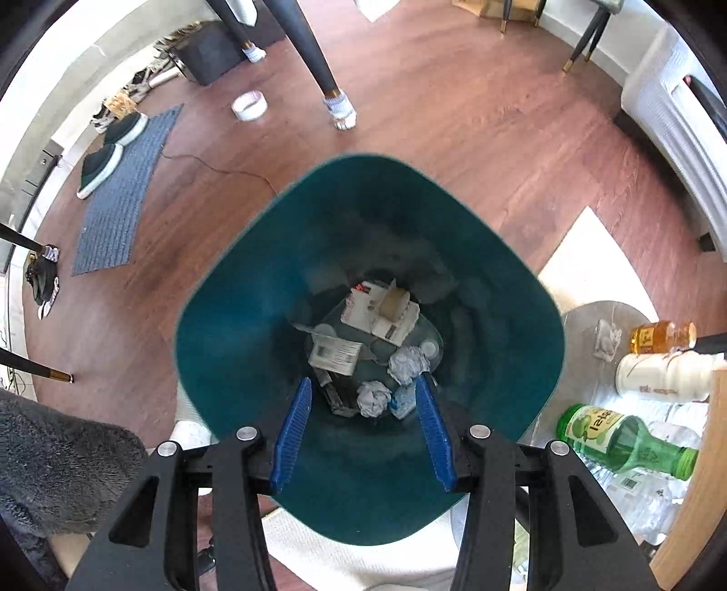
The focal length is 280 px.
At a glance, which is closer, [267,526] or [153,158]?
[267,526]

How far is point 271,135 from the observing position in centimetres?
52.6

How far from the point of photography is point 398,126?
1.661 ft

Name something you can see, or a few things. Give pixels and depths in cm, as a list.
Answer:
- bin (226,331): 22.6 cm
- trash (336,357): 38.3 cm

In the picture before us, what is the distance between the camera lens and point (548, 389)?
14.5 centimetres

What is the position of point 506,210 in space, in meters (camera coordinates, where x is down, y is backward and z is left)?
(-0.183, -0.460, -0.274)

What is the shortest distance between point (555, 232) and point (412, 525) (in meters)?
0.551

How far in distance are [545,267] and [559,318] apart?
1.207 feet

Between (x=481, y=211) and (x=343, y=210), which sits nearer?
(x=343, y=210)

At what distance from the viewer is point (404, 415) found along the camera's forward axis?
1.209 feet

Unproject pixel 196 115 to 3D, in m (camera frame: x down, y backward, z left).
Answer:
(-0.571, -0.574, 0.498)

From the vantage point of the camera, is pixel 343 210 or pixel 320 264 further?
pixel 320 264

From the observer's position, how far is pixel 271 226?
7.51 inches

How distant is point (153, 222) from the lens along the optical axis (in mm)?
520

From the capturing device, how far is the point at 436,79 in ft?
1.735

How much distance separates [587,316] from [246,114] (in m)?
0.804

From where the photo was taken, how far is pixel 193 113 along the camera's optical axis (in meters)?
0.577

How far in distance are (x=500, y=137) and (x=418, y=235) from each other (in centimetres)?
47.6
